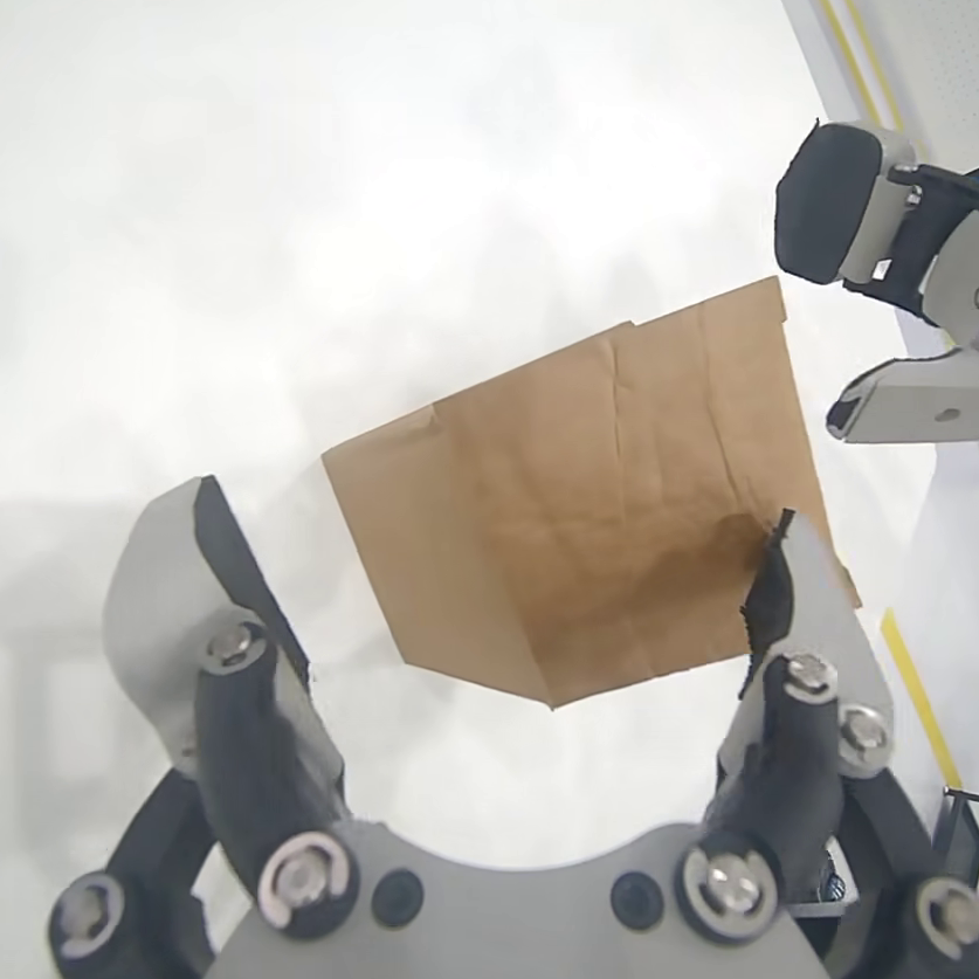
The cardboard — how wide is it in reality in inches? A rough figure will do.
Approx. 3 inches.
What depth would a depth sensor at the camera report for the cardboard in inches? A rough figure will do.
Approx. 5 inches.
